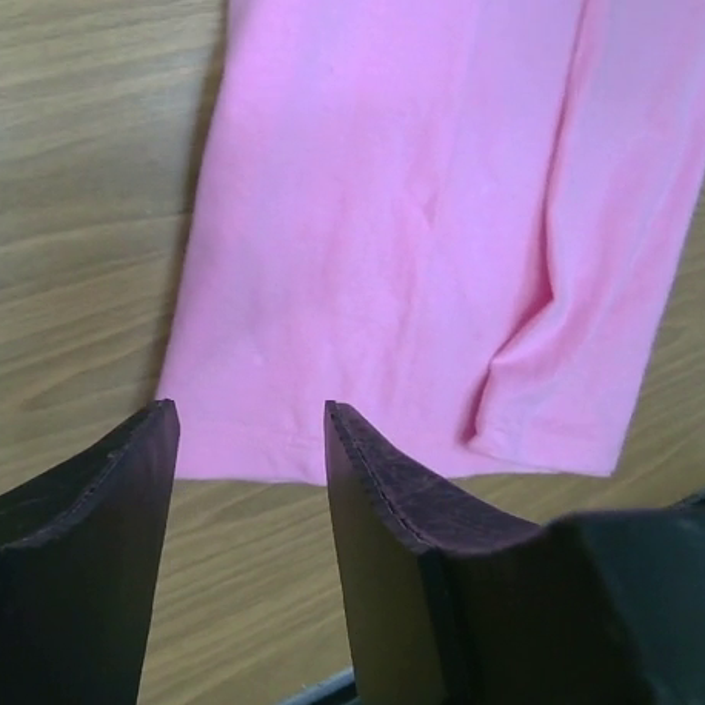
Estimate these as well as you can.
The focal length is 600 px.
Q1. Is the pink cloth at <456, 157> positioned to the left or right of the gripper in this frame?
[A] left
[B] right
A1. [B] right

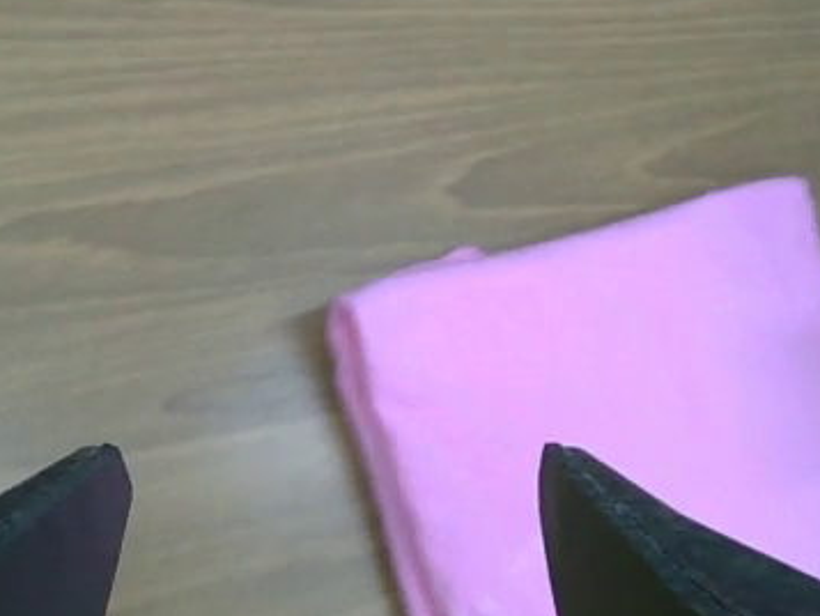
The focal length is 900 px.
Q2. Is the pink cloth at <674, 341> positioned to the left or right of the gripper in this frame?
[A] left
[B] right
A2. [B] right

